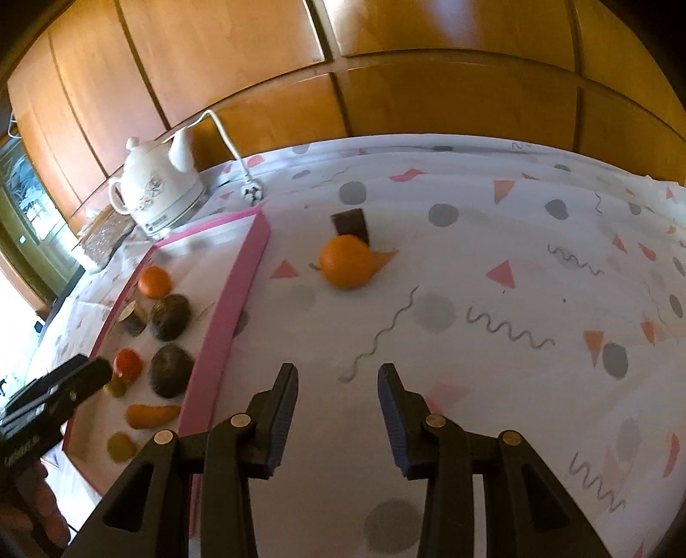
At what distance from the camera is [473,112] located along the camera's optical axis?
27.6 centimetres

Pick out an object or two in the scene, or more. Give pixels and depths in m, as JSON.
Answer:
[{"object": "pink tray", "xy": [227, 301], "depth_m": 0.188}]

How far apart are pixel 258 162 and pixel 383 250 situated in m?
0.310

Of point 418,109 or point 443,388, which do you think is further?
point 418,109

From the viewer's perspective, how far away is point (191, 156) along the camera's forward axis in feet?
1.161

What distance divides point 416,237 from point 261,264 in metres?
0.145

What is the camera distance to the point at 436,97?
10.97 inches

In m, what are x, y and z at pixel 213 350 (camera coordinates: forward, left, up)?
(0.164, 0.084, -0.035)

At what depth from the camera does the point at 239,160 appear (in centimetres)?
30.9

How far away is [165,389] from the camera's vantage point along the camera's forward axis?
15.3 centimetres

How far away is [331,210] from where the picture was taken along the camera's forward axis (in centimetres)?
27.3

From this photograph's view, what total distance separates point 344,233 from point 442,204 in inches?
4.45

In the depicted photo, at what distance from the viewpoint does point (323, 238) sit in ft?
0.812

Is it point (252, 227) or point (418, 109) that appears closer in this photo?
point (252, 227)

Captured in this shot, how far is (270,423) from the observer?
0.251 feet

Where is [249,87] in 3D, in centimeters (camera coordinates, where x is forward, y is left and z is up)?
(32.0, 14.8, 35.7)

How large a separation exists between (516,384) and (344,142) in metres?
0.381

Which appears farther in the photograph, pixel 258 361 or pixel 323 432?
pixel 258 361
